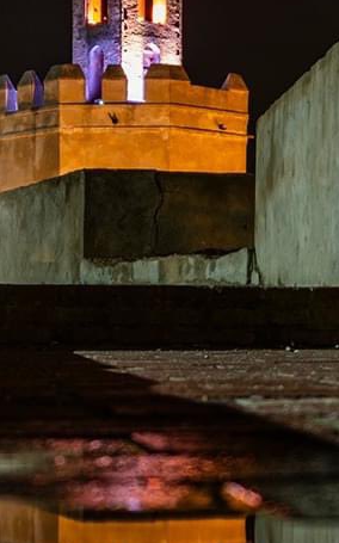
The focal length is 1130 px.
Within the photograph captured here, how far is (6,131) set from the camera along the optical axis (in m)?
39.7

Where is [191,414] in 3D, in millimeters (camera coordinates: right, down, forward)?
(45, 290, 2278)

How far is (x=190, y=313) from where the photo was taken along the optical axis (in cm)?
674

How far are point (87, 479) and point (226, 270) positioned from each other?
12.7 m

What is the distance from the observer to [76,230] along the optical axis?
14.9 m

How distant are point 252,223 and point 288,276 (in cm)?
394

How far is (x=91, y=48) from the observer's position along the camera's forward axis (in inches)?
1758

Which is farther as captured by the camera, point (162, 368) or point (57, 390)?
point (162, 368)

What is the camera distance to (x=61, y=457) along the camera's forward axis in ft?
5.27

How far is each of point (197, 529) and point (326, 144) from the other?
9337 millimetres

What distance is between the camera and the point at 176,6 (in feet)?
148

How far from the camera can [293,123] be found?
11.5 metres

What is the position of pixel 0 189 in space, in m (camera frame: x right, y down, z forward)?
(-6.05, -2.95, 40.47)

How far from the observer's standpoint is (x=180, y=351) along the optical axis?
5717 mm

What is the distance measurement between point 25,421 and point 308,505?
102 centimetres

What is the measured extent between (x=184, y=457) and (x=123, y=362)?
2817 millimetres

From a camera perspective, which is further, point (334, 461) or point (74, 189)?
point (74, 189)

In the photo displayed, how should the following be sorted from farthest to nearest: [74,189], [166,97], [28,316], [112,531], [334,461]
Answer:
1. [166,97]
2. [74,189]
3. [28,316]
4. [334,461]
5. [112,531]

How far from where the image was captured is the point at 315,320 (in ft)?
22.2

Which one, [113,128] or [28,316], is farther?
[113,128]

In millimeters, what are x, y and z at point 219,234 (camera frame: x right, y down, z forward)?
(674, -502, 15528)

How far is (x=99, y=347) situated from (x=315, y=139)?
493 cm

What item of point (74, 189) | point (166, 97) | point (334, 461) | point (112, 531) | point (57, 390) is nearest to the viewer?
point (112, 531)
